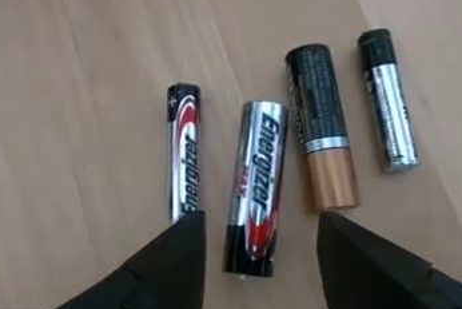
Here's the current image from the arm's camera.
**In a horizontally flipped copy of this photo, is the silver Energizer battery near (398, 147) to the left or right of the copper-and-black battery near (321, 123)?
a) right
b) left**
b

**When swapping the copper-and-black battery near (321, 123) and the silver Energizer battery near (398, 147), which object travels toward the left of the frame: the silver Energizer battery near (398, 147) or the copper-and-black battery near (321, 123)?
a) the copper-and-black battery
b) the silver Energizer battery**
b

